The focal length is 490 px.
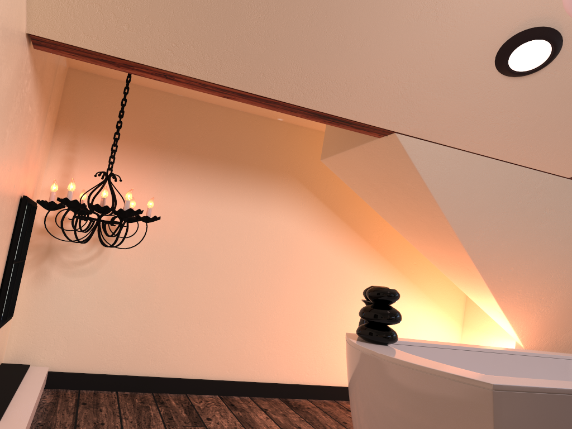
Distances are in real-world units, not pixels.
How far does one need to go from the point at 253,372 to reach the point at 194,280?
2.48ft

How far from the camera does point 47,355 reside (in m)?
2.93

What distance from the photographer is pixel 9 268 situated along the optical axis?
2270mm

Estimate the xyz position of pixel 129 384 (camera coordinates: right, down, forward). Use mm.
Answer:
(-973, 933, 3072)

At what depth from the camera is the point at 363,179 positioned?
282 cm

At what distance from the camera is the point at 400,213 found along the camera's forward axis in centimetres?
291

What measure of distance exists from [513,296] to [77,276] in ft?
8.84

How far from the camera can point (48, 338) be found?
2.93 m

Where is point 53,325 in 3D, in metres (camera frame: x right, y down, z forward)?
(-1.38, 0.54, 2.94)

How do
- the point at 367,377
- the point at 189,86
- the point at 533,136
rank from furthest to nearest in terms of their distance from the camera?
1. the point at 533,136
2. the point at 189,86
3. the point at 367,377

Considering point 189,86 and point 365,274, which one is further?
point 365,274

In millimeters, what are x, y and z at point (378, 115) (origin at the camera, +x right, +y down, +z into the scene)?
(401, -514, 2149)

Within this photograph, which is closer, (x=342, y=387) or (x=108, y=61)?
(x=108, y=61)

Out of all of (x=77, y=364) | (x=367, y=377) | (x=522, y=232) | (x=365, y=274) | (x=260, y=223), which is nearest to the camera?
(x=367, y=377)

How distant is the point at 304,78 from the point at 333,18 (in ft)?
0.89

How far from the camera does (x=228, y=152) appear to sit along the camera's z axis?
11.0ft

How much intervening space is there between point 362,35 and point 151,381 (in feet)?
7.85

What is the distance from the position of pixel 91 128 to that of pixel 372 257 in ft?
7.00

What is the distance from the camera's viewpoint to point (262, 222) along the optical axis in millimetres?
3411

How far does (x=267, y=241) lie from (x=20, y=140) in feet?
5.72

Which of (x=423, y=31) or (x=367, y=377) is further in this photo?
(x=423, y=31)

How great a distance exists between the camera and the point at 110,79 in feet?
10.2

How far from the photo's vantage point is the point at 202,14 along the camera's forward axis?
5.62 ft
